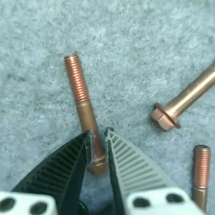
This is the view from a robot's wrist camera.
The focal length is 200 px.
line length the spot at (x=162, y=116) to the copper bolt at (x=82, y=105) = 4.8 centimetres
sensor-to-spot at (x=162, y=116) distance = 12.1 centimetres
est. distance the spot at (x=164, y=207) to the spot at (x=101, y=31) = 9.7 centimetres
nearest pick (the copper bolt at (x=82, y=105), the spot at (x=164, y=207)) = the spot at (x=164, y=207)
the spot at (x=21, y=119) camera range = 12.9 centimetres
the spot at (x=76, y=57) z-depth = 11.8 centimetres
true distance the spot at (x=6, y=85) to the spot at (x=21, y=119) = 2.3 centimetres
